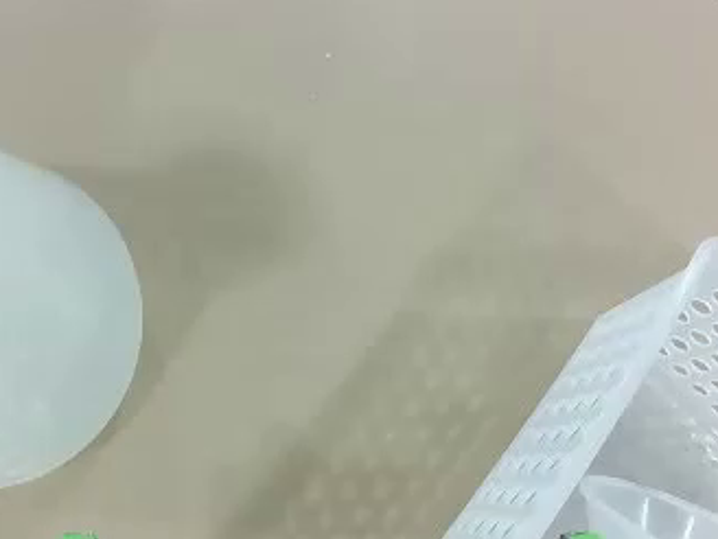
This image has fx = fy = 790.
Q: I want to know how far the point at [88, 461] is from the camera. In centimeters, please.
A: The point at [88, 461] sits 24 centimeters from the camera.
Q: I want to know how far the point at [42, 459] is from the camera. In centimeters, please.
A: The point at [42, 459] sits 22 centimeters from the camera.
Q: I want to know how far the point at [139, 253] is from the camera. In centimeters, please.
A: The point at [139, 253] sits 26 centimeters from the camera.
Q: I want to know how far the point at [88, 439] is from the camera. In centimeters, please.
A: The point at [88, 439] sits 23 centimeters from the camera.
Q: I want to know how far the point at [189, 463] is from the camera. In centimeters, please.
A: The point at [189, 463] sits 25 centimeters from the camera.
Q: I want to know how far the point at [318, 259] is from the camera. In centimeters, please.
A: The point at [318, 259] sits 27 centimeters from the camera.
